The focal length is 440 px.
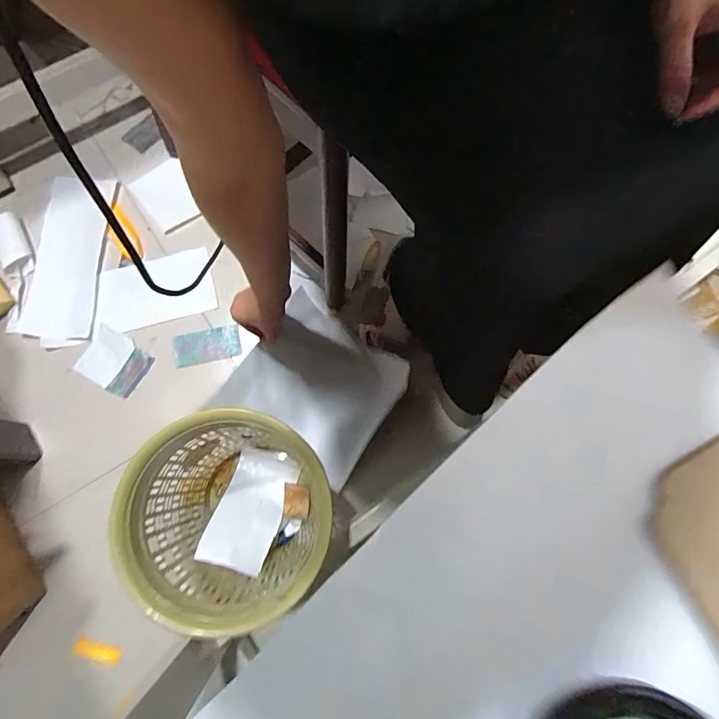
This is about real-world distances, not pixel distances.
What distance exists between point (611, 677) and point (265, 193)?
402 millimetres

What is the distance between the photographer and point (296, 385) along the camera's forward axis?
2.532 ft

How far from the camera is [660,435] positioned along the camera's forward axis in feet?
0.416

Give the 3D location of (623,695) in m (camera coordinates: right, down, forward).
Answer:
(0.066, 0.084, 0.110)

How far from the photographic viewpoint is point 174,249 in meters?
0.877

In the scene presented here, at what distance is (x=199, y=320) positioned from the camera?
845mm

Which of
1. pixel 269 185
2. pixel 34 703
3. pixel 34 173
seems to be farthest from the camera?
pixel 34 173

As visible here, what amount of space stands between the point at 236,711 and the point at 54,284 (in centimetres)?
97.1

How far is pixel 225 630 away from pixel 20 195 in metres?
0.934

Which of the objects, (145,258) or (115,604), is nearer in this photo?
(115,604)

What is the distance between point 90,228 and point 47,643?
0.761 meters

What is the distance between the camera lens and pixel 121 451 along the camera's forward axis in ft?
2.572

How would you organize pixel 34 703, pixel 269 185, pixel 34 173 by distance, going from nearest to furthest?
pixel 269 185, pixel 34 703, pixel 34 173

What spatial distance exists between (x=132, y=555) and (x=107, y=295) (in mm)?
524

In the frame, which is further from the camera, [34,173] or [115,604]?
[34,173]

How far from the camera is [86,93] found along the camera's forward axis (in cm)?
93.5

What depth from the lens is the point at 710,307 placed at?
883 mm

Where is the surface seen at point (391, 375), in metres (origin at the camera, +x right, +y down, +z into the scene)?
(0.057, 0.028, 0.781)

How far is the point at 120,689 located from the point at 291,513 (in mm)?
403

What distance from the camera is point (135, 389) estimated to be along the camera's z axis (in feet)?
2.669

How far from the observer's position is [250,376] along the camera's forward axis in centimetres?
72.8

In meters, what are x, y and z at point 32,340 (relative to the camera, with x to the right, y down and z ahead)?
(-0.618, -0.036, 0.830)
